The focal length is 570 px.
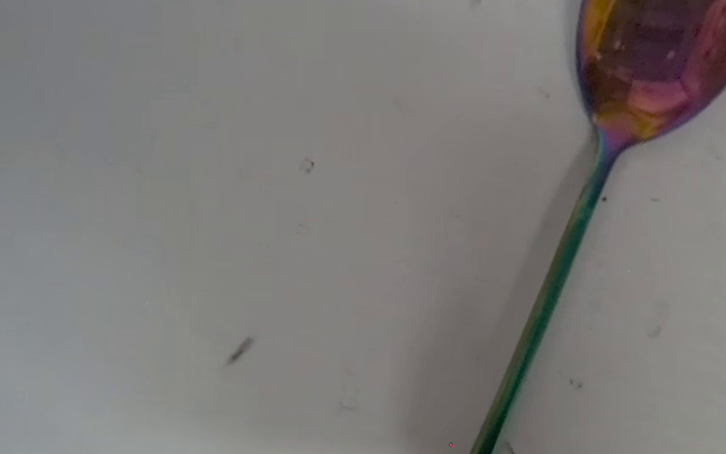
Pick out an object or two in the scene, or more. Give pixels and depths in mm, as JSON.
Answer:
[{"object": "rainbow spoon", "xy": [526, 334], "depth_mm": 132}]

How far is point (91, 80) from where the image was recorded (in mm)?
172

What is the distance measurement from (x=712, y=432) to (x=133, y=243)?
6.00 inches

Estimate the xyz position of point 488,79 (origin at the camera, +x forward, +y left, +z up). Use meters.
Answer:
(0.145, -0.032, 0.034)

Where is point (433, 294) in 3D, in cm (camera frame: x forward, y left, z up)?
(14.0, -1.8, -1.6)

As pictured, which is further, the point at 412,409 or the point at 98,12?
the point at 98,12

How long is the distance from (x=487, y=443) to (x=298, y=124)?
8.9 centimetres

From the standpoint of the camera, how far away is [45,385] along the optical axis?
0.161 m

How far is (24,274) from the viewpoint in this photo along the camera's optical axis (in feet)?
0.550

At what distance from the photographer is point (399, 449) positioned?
13.6 centimetres

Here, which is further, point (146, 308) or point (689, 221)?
point (146, 308)

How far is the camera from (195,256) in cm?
15.7

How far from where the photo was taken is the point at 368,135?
15.1 cm

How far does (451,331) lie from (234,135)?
7.4 centimetres

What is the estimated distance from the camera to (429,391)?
13.6 centimetres

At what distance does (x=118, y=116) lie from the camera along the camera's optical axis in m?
0.168

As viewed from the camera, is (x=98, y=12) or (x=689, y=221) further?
(x=98, y=12)

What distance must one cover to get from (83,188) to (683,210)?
0.154m
